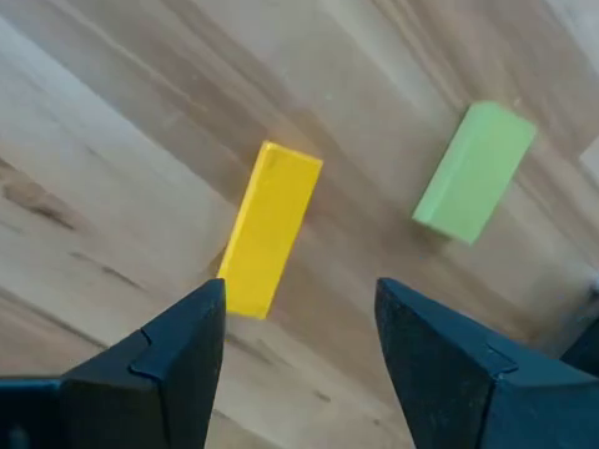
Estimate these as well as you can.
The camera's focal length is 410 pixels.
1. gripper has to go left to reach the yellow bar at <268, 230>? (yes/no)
yes
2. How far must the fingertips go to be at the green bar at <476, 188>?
12.3 centimeters
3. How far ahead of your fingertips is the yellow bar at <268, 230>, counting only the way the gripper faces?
6.6 centimeters
